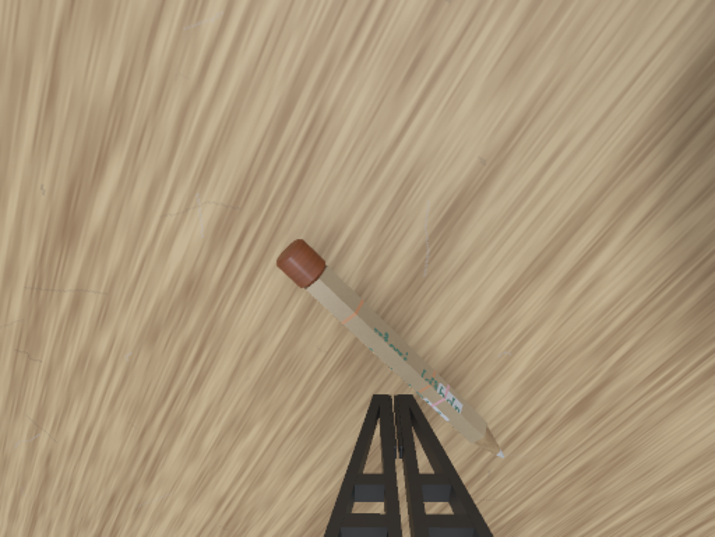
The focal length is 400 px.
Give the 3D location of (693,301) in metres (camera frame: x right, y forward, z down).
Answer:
(0.105, 0.127, 0.010)

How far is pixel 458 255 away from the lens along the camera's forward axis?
12.3cm

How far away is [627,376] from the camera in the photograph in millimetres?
141

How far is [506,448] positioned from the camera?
160 mm

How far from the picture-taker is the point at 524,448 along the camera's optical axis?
160mm

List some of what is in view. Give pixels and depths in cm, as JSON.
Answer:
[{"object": "pencil", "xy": [383, 341], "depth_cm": 12.6}]

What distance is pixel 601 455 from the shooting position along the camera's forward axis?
0.160m

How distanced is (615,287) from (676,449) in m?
0.084

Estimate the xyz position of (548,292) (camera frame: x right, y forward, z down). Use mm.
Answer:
(60, 127, 8)

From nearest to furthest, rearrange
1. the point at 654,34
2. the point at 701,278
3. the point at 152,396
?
1. the point at 654,34
2. the point at 701,278
3. the point at 152,396

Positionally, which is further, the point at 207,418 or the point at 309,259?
the point at 207,418

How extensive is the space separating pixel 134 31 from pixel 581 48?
108mm

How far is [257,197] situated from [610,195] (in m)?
0.099

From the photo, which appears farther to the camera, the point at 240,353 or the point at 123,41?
the point at 240,353

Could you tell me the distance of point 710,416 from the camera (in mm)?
148

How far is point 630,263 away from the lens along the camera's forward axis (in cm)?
12.2

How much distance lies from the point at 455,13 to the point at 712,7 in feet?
0.190

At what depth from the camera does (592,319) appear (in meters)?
0.131
